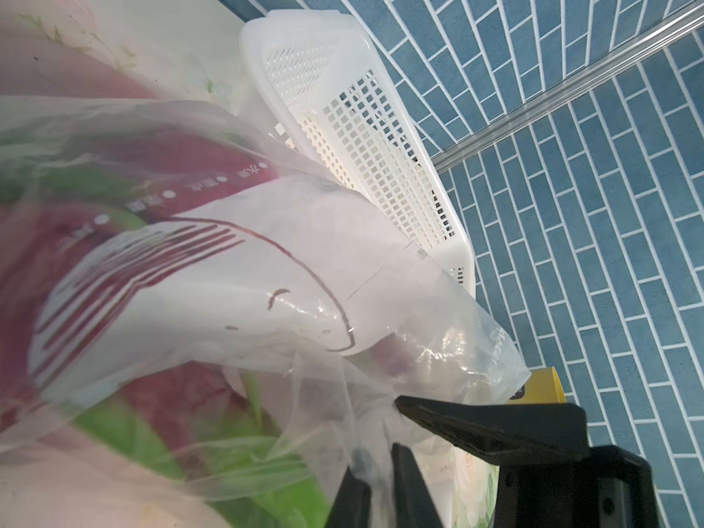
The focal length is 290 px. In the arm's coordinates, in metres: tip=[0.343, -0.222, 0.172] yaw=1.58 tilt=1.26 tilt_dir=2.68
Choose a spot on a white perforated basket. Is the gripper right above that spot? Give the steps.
White perforated basket: pixel (324, 86)
Going straight down, the gripper lands at: (381, 450)
Error right in the image ≈ 0.033 m (measured parallel to the ground, though from here the point appears left of the landing spot)
Error up in the image ≈ 0.388 m
Image right, in the arm's axes = (cos(yaw), sin(yaw)) = (cos(1.58), sin(1.58)) = (-0.009, 1.000)
Image up, in the arm's axes = (-sin(yaw), cos(yaw)) = (-1.000, -0.009)
Move = error right * image right + error up * image up = 0.033 * (-0.009, 1.000) + 0.388 * (-1.000, -0.009) = (-0.388, 0.030) m
New position = tip + move = (0.343, -0.222) + (-0.388, 0.030) = (-0.045, -0.192) m
Length of the move = sqrt((-0.388)^2 + 0.030^2) = 0.389 m
Lined up (within 0.02 m)? 0.389 >= 0.02, so no
